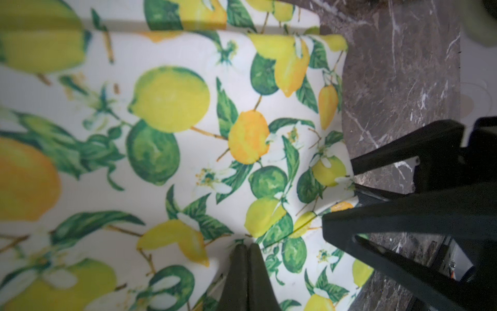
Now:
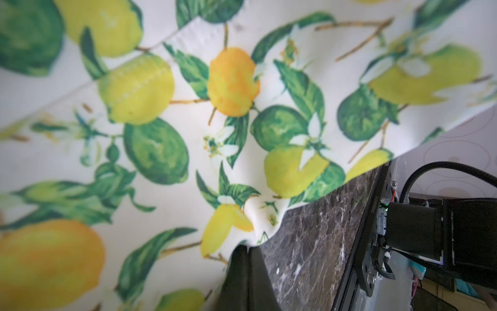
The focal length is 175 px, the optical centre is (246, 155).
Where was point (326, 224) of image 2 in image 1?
[387, 289]
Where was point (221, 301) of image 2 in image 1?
moved
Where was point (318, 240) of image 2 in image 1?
[380, 300]
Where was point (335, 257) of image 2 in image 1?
out of view
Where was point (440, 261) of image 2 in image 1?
out of view
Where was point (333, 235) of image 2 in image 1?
[390, 300]
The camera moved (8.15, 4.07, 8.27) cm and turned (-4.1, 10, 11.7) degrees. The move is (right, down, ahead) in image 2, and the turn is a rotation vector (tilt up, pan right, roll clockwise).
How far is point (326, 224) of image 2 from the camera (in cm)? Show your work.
Same point in image 1: (387, 289)
Lens distortion: small, but non-square pixels can throw off triangulation
Depth by eye: about 17.2 cm
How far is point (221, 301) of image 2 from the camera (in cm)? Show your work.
Same point in image 1: it moved, so can't triangulate
Depth by eye: about 6.1 cm
